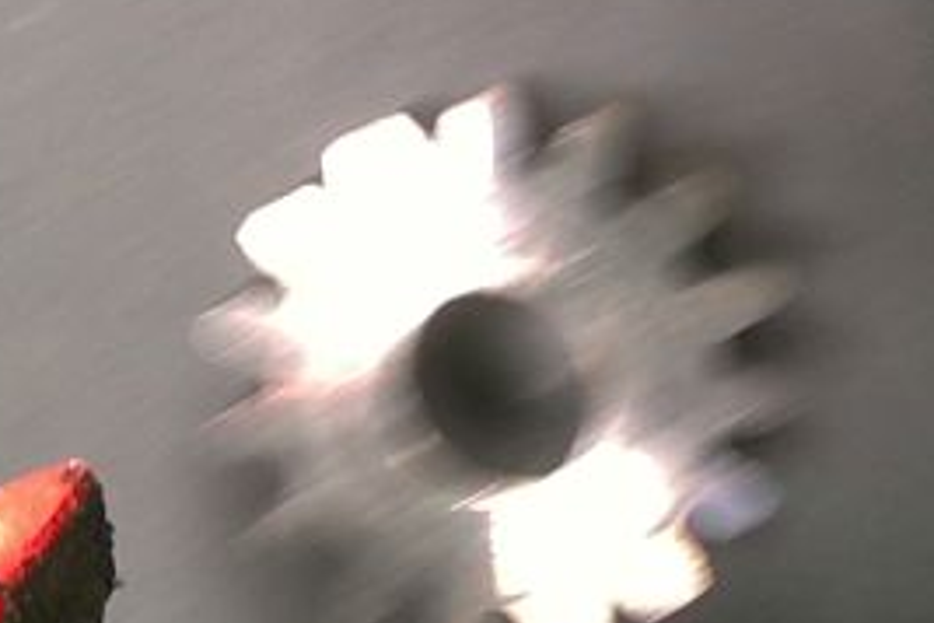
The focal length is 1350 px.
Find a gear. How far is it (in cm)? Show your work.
Position in the image: (505, 400)
Opposite edges: (384, 120), (619, 609)
Apparent size = √((619 − 384)² + (609 − 120)²) = 543 px
Physical size ≈ 4.7 cm
Distance from the camera = focal length × physical size / apparent size = 1350 × 4.7 / 543 = 11.7 cm
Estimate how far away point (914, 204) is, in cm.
12.0
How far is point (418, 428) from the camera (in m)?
0.10
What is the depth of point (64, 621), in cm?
8.7
